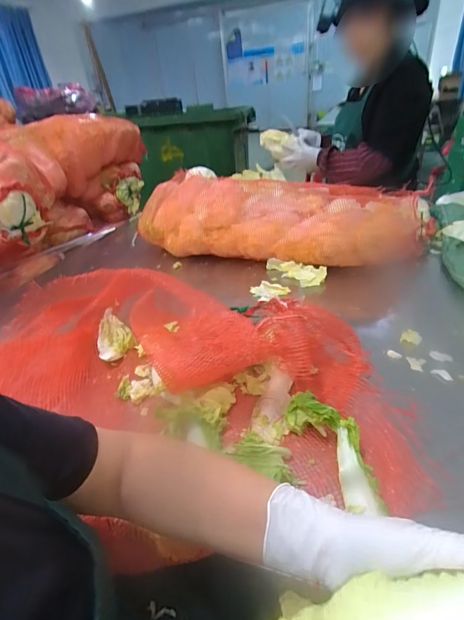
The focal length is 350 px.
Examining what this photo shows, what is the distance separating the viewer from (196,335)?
574mm

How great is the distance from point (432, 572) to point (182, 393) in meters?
0.390

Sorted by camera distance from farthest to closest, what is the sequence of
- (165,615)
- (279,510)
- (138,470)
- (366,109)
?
(366,109)
(165,615)
(138,470)
(279,510)

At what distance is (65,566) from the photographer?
9.13 inches

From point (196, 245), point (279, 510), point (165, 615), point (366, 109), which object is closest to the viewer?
point (279, 510)

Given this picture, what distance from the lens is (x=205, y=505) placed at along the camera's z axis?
0.313m

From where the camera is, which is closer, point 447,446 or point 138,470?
point 138,470

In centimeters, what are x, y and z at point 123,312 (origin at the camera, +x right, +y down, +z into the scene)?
(-22.6, 0.5, 73.9)

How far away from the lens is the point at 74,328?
2.385ft

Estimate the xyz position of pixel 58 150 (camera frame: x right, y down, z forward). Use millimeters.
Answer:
(-593, -546, 1216)

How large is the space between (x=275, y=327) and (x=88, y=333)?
1.391 feet

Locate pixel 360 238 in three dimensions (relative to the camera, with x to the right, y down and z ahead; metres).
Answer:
(0.330, -0.184, 0.911)

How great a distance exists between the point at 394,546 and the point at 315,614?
72 mm

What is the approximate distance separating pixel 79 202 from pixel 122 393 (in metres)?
1.020

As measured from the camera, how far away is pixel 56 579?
0.726 feet

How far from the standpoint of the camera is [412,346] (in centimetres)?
66.0

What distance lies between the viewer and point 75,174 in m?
1.269

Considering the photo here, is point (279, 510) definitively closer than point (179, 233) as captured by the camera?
Yes

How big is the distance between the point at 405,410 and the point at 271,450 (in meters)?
0.209

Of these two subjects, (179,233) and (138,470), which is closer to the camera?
(138,470)

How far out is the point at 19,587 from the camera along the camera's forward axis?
0.202m

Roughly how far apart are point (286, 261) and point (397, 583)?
2.600ft

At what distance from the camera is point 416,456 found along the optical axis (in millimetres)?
461
